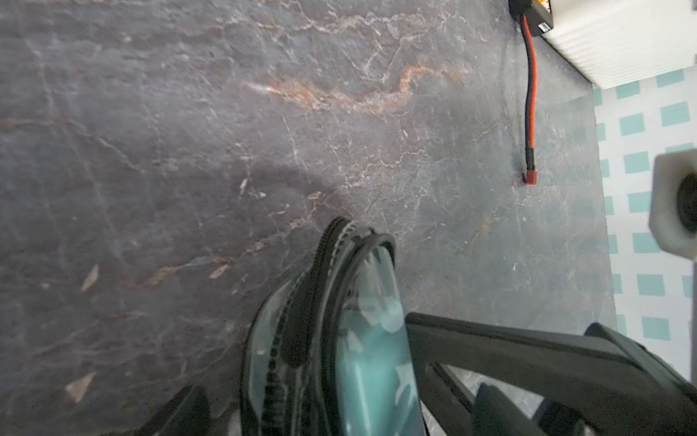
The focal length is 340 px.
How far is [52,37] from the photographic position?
0.081 m

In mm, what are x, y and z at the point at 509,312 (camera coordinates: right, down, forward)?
(120, 66, 257)

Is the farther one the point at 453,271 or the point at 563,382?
the point at 453,271

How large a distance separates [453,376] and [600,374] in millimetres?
52

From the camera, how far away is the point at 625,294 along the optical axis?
1.811 ft

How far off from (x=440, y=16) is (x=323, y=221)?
16.8cm

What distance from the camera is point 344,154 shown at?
15.0 centimetres

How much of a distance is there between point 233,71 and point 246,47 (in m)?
0.011

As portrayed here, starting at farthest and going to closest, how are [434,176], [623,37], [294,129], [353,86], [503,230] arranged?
[623,37]
[503,230]
[434,176]
[353,86]
[294,129]

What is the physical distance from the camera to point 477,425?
0.094m

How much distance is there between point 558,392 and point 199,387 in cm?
11.2

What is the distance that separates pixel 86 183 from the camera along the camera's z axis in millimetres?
83

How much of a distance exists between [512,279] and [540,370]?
0.164 metres

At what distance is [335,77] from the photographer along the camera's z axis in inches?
5.93

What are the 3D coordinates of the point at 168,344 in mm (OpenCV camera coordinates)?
(-52, 34, 94)

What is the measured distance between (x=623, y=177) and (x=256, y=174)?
0.661 metres

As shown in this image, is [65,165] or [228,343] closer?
[65,165]

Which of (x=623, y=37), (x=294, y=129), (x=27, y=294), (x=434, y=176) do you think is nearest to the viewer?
(x=27, y=294)

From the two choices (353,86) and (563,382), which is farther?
(353,86)

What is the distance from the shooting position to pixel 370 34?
171mm

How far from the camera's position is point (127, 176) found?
0.090 meters

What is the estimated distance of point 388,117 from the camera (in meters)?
0.175

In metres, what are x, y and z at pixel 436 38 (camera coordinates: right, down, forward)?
(0.056, -0.109, 0.219)
